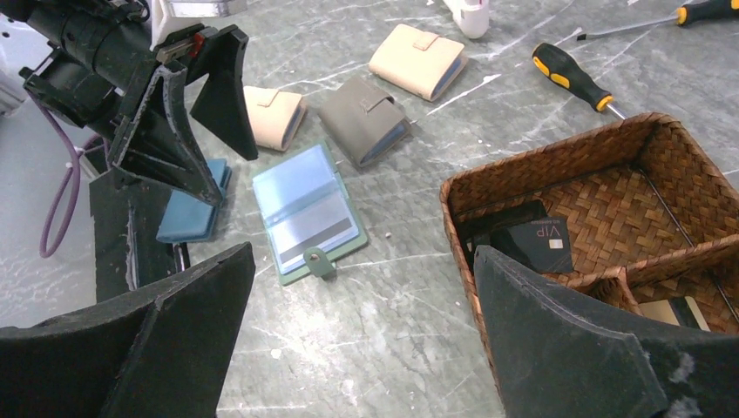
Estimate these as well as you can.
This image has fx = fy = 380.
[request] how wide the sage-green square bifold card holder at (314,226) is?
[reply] 10.1 centimetres
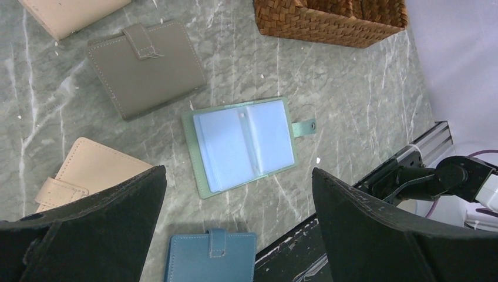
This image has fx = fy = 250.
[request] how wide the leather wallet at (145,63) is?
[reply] 10.2 centimetres
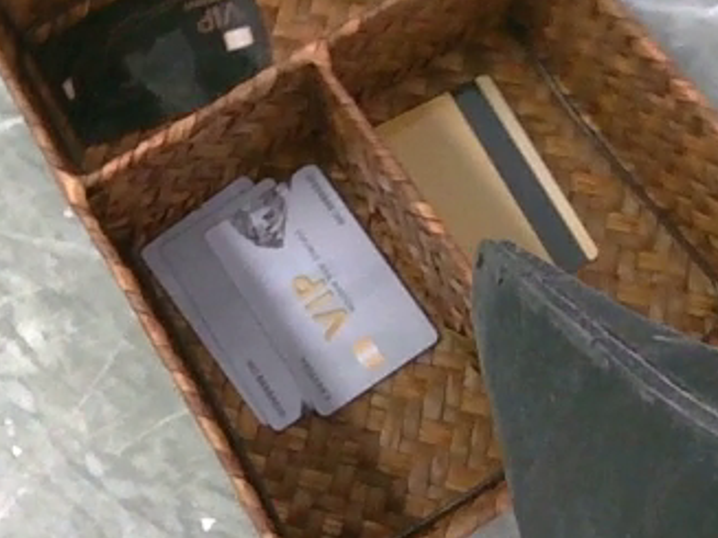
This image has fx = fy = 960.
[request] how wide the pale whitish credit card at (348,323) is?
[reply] 5.3 centimetres
